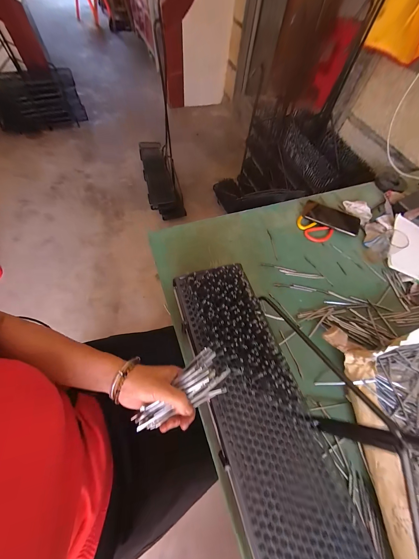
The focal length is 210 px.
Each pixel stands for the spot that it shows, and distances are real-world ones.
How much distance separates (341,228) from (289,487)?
61.4 centimetres

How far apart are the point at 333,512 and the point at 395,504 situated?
0.144 m

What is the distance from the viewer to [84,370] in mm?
303

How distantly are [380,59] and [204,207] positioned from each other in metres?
1.015

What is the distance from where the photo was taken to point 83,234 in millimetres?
1339

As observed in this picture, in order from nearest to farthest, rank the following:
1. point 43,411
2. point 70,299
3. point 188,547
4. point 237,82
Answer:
point 43,411
point 188,547
point 70,299
point 237,82

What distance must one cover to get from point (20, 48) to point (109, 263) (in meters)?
1.887

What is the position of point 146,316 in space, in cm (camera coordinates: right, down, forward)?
(-32.1, 19.0, 107.7)

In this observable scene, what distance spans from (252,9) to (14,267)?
243.2cm

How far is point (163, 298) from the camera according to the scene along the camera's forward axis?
1.143 metres

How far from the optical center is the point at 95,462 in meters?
0.319

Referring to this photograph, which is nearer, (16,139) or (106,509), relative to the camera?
(106,509)

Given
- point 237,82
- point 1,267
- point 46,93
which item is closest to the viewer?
point 1,267

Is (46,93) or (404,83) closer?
(404,83)

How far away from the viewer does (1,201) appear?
152.3cm

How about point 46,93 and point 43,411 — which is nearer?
point 43,411

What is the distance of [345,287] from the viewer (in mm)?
546

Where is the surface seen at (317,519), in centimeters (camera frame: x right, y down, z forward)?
(13.6, 30.1, 26.6)

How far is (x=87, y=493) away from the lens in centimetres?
28.9

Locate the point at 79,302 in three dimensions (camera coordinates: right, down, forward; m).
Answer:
(-0.685, 0.118, 1.112)

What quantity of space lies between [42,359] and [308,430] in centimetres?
39.6

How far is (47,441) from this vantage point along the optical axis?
23.1 centimetres

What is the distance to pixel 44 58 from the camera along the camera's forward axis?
164.7 cm
